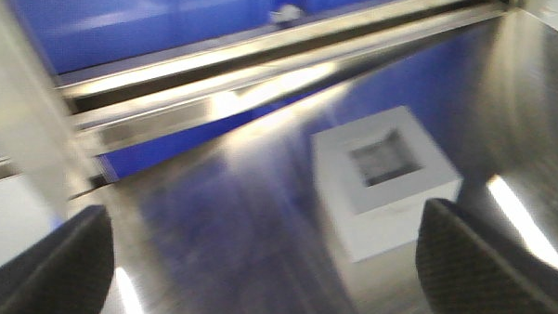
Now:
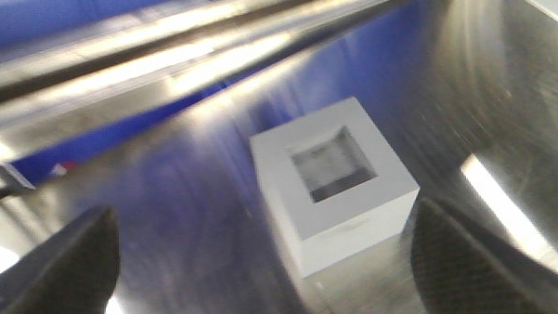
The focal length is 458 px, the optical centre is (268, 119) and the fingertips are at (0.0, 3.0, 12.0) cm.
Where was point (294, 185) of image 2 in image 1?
[349, 173]
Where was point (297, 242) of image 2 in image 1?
[350, 219]
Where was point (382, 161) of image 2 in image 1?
[429, 155]
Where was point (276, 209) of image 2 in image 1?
[330, 197]
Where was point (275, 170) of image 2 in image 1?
[333, 161]
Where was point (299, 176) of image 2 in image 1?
[354, 167]
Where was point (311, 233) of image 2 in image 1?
[364, 210]
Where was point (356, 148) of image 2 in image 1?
[404, 147]
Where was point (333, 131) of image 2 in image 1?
[385, 132]
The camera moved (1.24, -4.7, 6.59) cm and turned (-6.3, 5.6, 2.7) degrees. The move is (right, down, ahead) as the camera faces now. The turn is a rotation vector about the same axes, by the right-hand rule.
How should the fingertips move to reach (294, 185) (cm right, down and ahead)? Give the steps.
In image 1: (349, 173)
Lens distortion: small
Corrected for the turn = (349, 173) rotated by (6.3, -5.6, -2.7) degrees = (304, 119)
Shift in y = 119 - 185 = -66 px
Pixels from centre = 119 - 119 = 0 px
Depth = (focal length * move down - pixels from centre * move ahead) / shift = (458 * (-4.7) - 0 * 6.59) / (-66) = (-2152.6 - 0) / (-66) = -2152.6 / (-66) = 32.6 cm
Right of the camera = (x - centre x) * depth / focal length = (294 - 268) * 32.6 / 458 = 1.9 cm
Down from the camera = (y - centre y) * depth / focal length = (185 - 119) * 32.6 / 458 = 4.7 cm
From the fingertips = (right, down, depth) - fingertips = (1.9, 4.7, 32.6) - (0.0, 3.0, 12.0) = (1.9, 1.7, 20.6) cm
Between the fingers? no
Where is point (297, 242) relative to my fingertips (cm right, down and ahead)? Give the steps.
In image 1: (350, 219)
Lens distortion: small
Corrected for the turn = (350, 219) rotated by (6.3, -5.6, -2.7) degrees = (307, 164)
Shift in y = 164 - 242 = -78 px
Pixels from centre = 164 - 119 = 45 px
Depth = (focal length * move down - pixels from centre * move ahead) / shift = (458 * (-4.7) - 45 * 6.59) / (-78) = (-2152.6 - 296.55) / (-78) = -2449.15 / (-78) = 31.4 cm
Right of the camera = (x - centre x) * depth / focal length = (297 - 268) * 31.4 / 458 = 2.0 cm
Down from the camera = (y - centre y) * depth / focal length = (242 - 119) * 31.4 / 458 = 8.4 cm
From the fingertips = (right, down, depth) - fingertips = (2.0, 8.4, 31.4) - (0.0, 3.0, 12.0) = (2.0, 5.4, 19.4) cm
Between the fingers? no
